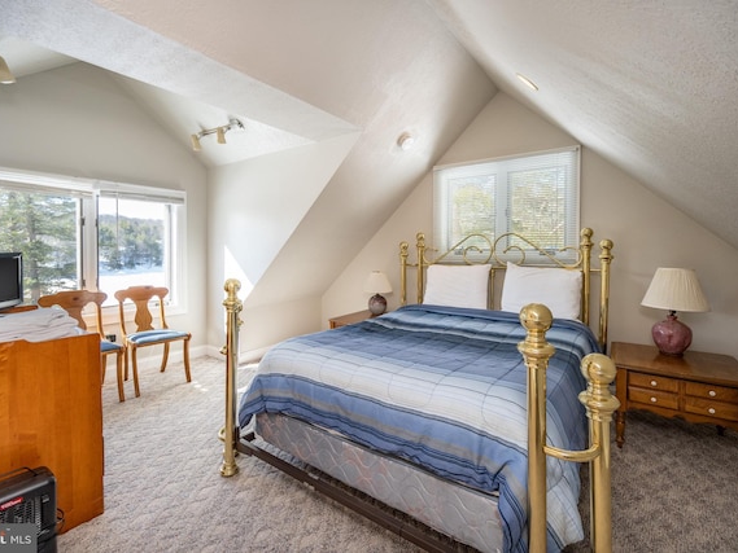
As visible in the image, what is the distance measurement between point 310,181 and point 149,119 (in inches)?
76.4

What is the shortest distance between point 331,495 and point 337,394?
44 centimetres

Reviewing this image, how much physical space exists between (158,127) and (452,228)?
3241mm

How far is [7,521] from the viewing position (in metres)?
1.35

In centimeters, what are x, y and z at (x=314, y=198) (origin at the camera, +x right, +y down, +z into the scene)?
(-48, -68, 324)

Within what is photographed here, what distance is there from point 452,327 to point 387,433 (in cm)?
123

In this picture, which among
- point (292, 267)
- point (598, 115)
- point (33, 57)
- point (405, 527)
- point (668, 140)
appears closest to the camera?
point (405, 527)

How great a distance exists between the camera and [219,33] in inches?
67.8

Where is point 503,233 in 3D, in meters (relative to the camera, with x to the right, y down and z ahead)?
(1.31, -0.42, 3.62)

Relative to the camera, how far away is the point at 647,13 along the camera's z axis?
0.99 m

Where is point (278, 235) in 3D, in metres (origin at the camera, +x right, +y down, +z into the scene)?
(-0.88, -0.40, 3.54)

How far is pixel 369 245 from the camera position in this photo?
4497 millimetres

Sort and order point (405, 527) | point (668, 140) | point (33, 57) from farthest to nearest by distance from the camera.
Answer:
point (33, 57), point (668, 140), point (405, 527)

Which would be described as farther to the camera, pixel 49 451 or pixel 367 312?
pixel 367 312

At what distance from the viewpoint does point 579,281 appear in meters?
2.98

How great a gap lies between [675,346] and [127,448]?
3685 mm

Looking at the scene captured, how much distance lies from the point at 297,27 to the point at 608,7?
1461 mm

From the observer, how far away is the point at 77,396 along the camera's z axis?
5.68 ft

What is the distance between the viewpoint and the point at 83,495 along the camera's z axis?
1.73 m

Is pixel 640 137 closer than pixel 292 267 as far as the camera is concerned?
Yes

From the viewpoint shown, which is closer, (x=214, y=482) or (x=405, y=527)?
(x=405, y=527)

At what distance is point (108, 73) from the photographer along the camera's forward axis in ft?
11.1

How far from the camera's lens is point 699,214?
250cm
